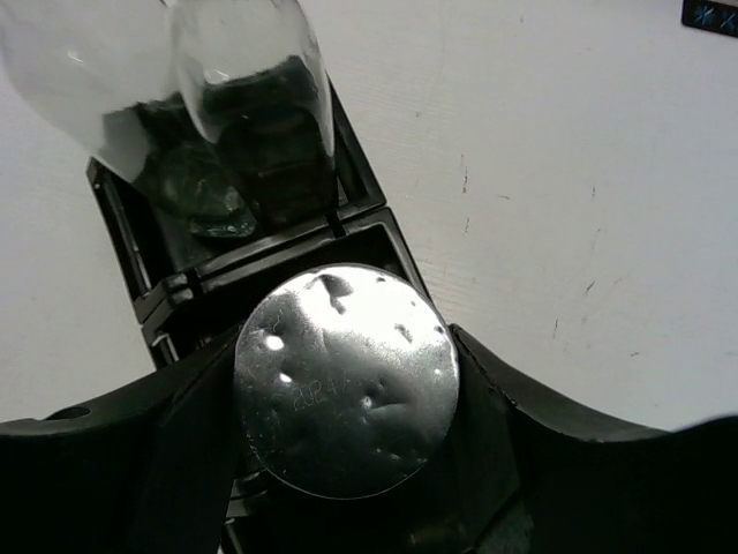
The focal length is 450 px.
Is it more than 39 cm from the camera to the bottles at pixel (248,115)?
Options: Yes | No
No
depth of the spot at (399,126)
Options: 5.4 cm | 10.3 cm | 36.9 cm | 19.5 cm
36.9 cm
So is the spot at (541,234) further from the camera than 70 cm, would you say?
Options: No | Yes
No
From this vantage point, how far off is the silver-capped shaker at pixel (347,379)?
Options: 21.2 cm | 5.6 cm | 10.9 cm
10.9 cm
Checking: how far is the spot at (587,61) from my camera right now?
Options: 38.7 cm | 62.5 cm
38.7 cm
